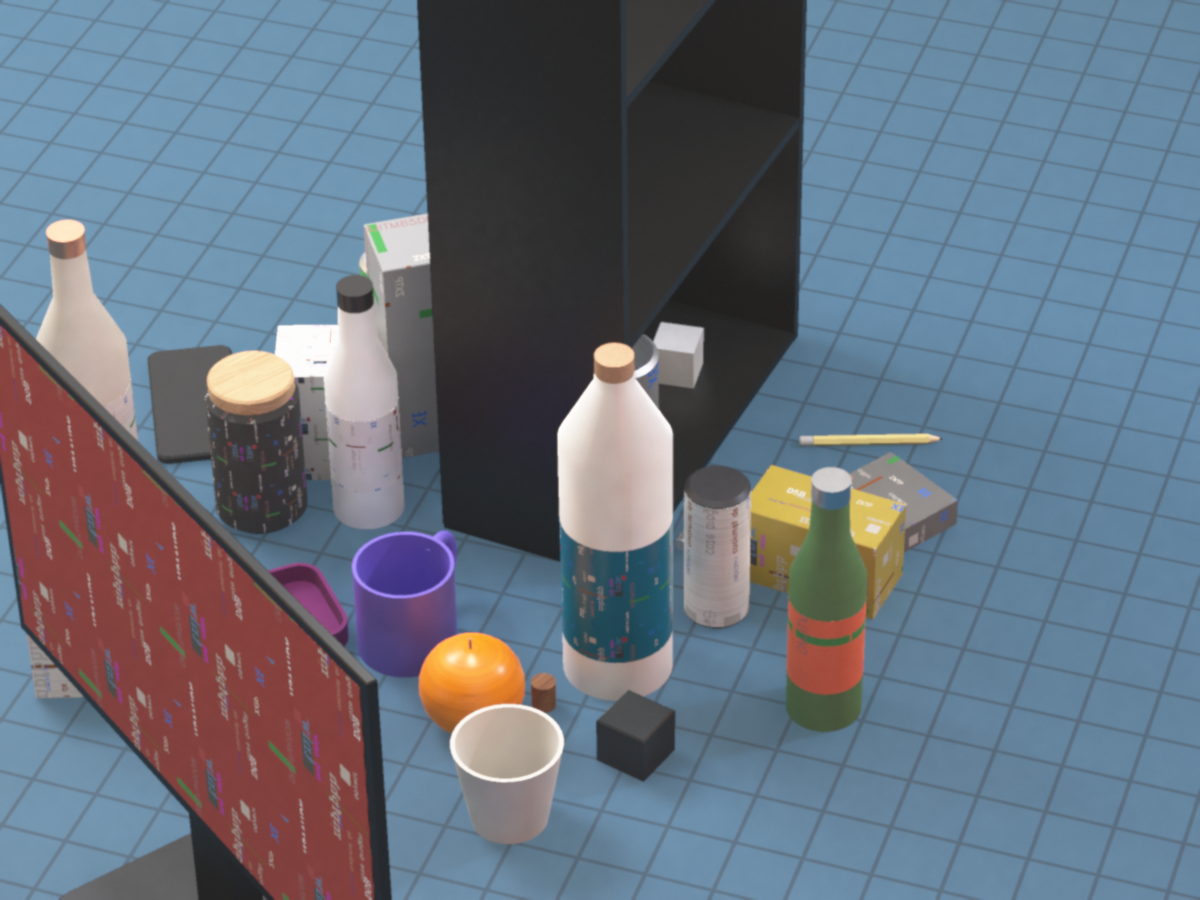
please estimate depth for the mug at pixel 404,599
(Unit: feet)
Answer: about 9.6 ft
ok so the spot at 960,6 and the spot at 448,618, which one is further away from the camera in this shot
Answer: the spot at 960,6
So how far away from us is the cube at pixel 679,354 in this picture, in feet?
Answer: about 10.6 ft
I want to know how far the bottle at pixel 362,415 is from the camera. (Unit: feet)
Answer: about 10.0 ft
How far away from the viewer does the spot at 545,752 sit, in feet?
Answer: about 9.3 ft
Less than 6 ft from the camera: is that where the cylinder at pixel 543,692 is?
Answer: no
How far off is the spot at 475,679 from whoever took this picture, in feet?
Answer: about 9.4 ft
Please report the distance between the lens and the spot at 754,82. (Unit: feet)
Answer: about 10.4 ft
